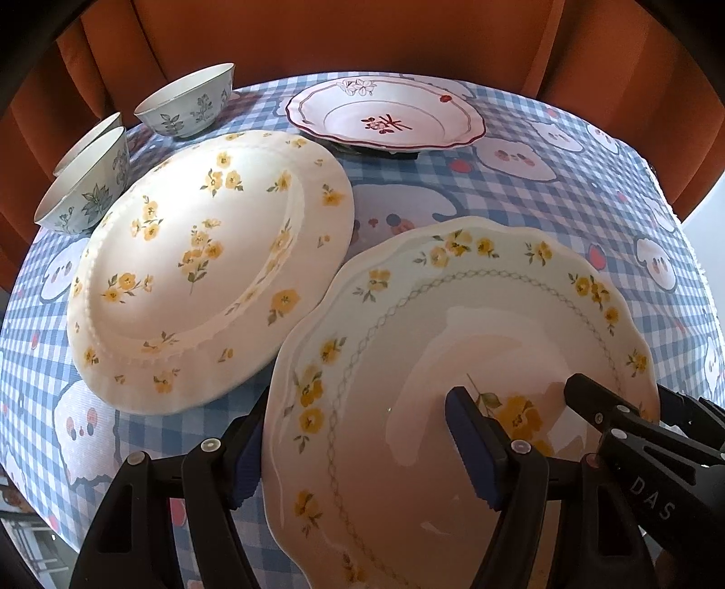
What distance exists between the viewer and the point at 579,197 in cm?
20.6

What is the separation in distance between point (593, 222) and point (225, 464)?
0.321m

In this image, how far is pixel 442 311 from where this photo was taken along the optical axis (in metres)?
0.132

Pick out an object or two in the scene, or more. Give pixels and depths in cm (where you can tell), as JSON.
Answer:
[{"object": "red-rimmed pink plate", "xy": [385, 113], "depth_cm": 22.7}, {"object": "round yellow-flowered plate", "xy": [213, 267], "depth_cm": 14.6}, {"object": "chain ring", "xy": [453, 363]}, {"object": "orange sofa", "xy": [317, 36]}]

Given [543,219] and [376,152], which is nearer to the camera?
[543,219]

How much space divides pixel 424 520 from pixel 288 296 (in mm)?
115

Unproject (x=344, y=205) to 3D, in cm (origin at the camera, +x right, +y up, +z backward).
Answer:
(-1.0, 5.5, -13.1)

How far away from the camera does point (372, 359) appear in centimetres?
11.9

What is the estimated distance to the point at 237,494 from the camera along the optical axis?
0.061m

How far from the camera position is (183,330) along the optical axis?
12.7cm

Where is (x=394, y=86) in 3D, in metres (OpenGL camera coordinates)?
(0.032, 0.252, -0.227)

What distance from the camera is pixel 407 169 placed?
0.645 feet

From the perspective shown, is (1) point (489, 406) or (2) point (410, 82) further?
(2) point (410, 82)

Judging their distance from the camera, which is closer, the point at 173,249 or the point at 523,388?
the point at 523,388

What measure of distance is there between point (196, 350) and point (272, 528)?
3.01 inches

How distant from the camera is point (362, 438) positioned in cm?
10.9

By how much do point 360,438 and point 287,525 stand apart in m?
0.049

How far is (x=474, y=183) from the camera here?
0.638 ft
